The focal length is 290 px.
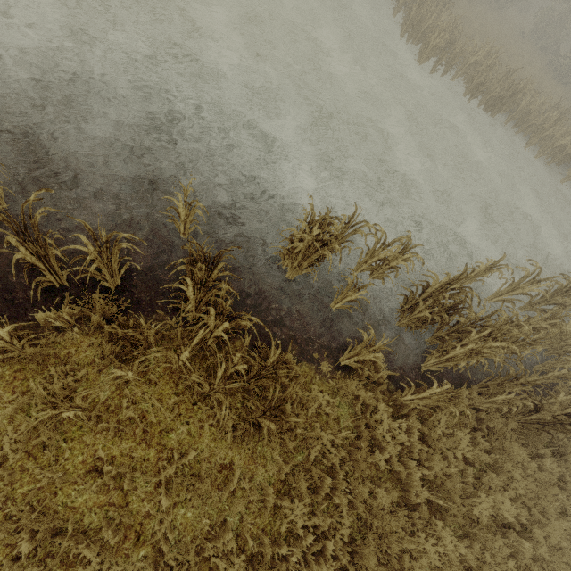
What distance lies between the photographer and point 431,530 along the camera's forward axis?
4691 mm

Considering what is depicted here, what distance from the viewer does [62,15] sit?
7.30 metres

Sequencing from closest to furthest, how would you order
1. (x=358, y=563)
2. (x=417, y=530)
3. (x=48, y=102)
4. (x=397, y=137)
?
(x=358, y=563)
(x=417, y=530)
(x=48, y=102)
(x=397, y=137)

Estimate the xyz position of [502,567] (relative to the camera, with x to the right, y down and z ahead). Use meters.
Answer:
(3.72, 4.83, 4.88)

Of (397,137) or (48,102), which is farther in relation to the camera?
(397,137)

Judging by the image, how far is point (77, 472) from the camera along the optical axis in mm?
3740

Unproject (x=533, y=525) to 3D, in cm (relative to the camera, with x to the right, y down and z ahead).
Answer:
(485, 469, 559)

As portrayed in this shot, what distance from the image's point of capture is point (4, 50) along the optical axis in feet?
20.4

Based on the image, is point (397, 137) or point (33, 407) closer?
point (33, 407)

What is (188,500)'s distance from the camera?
391 cm

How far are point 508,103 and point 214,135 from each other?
15871 millimetres

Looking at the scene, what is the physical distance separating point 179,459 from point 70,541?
4.35 feet

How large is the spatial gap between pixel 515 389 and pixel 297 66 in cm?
1204

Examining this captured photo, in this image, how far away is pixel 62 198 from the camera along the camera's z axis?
17.2ft

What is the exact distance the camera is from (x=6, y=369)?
3916 mm

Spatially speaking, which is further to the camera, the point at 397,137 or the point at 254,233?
the point at 397,137

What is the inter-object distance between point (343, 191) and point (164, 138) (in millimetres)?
4911

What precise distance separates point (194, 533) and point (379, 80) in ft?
52.5

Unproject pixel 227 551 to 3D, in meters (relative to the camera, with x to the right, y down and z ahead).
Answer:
(-0.79, 3.64, 3.90)

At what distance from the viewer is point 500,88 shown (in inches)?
562

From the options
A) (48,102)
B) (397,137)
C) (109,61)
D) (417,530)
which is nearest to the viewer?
(417,530)

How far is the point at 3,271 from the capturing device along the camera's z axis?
14.4 ft

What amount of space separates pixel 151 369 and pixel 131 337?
72cm
